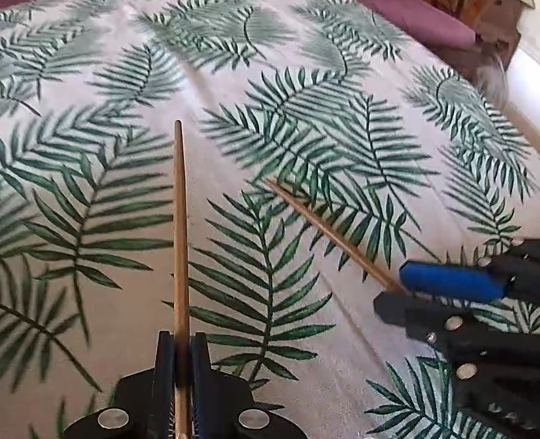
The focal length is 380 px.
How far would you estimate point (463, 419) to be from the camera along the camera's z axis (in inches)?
6.47

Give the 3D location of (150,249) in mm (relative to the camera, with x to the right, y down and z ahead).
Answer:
(-62, 15, 190)

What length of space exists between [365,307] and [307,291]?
33 mm

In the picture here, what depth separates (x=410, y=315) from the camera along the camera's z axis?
0.17 meters

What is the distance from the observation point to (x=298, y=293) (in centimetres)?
19.1

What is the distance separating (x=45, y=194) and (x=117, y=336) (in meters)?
0.10

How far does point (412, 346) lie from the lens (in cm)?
18.5

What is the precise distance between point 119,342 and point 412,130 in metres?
0.28

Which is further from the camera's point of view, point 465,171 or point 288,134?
point 465,171

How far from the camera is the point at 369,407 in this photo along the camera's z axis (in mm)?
161

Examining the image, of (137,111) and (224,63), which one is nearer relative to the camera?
(137,111)

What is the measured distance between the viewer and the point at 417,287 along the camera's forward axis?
19.9cm

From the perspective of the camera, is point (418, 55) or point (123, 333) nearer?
point (123, 333)

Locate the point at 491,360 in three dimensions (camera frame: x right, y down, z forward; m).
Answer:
(0.092, 0.052, 0.127)

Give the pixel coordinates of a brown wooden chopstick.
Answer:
(181,249)

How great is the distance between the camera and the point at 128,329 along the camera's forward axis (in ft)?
0.53

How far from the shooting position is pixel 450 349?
5.60 inches

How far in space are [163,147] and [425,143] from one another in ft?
0.70
